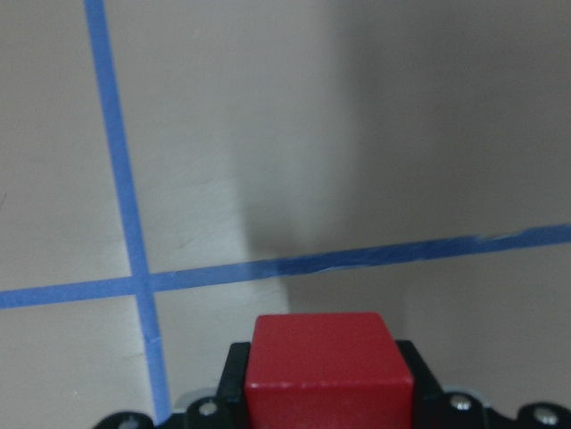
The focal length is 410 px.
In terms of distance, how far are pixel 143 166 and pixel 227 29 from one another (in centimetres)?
8.6

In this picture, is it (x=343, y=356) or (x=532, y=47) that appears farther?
(x=532, y=47)

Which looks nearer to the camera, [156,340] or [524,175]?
[524,175]

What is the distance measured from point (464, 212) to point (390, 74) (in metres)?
0.083

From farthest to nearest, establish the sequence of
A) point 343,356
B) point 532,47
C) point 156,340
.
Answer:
point 156,340 → point 532,47 → point 343,356

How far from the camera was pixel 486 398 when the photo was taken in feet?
0.778

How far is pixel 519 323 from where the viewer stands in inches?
9.04

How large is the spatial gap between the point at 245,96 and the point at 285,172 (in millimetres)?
46

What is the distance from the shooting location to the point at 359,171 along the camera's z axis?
22.1 cm

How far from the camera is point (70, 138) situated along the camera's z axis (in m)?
0.226

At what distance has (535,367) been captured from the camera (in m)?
0.233

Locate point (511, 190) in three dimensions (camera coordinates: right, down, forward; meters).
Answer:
(0.118, -0.012, 0.219)

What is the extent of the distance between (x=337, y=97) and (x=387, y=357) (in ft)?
0.446

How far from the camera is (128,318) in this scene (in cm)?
23.8

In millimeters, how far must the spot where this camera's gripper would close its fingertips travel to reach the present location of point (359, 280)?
77

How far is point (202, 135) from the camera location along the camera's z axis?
0.222m

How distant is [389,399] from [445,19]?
18.4 cm

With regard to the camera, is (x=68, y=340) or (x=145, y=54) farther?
(x=68, y=340)

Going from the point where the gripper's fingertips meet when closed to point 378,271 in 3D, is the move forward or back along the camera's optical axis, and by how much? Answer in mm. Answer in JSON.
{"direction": "forward", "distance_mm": 67}

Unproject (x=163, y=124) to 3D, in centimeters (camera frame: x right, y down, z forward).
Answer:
(-6.8, -4.8, 22.2)

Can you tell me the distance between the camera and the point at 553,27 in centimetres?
20.8

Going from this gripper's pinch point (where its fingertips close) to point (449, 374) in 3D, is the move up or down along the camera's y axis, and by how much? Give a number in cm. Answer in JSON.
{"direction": "down", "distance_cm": 3.4}

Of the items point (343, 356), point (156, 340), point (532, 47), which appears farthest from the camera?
point (156, 340)

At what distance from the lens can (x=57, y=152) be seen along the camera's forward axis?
227mm

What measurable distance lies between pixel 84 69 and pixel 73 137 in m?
0.037

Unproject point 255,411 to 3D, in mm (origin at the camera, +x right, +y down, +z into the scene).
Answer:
(-10, 59, 123)

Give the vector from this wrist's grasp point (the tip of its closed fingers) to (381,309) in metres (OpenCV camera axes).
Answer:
(0.040, -0.005, 0.071)
